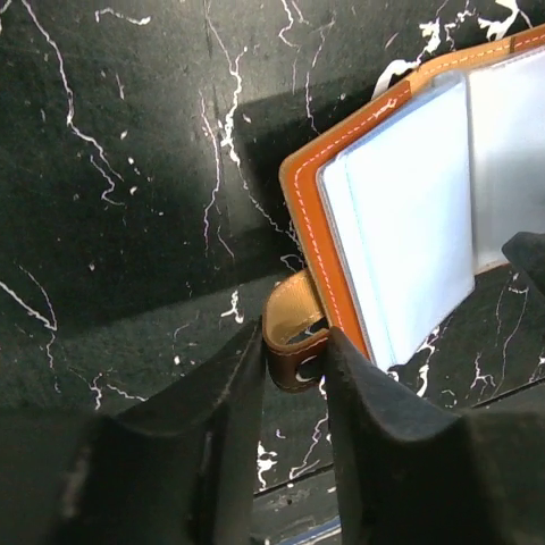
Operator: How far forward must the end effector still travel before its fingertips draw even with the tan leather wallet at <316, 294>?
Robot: 0.9 cm
